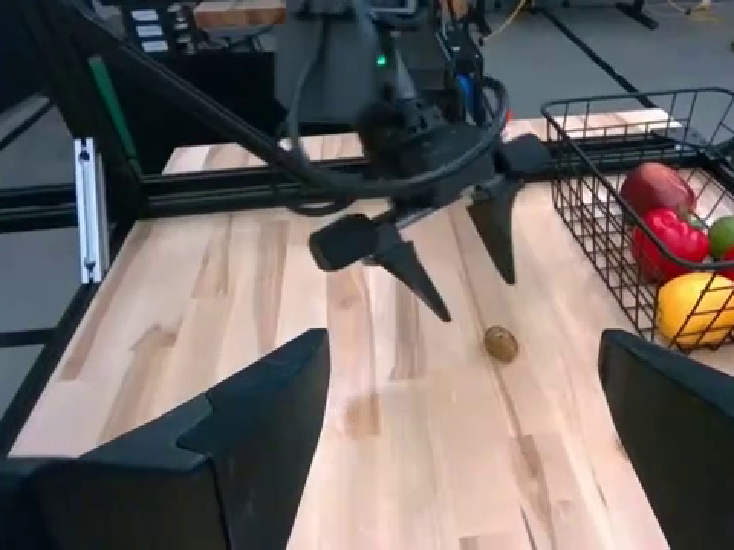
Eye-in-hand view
(1) How far are the tips of the gripper jaws from the small brown fruit seen at (502,342), in cm?
Solution: about 31.5 cm
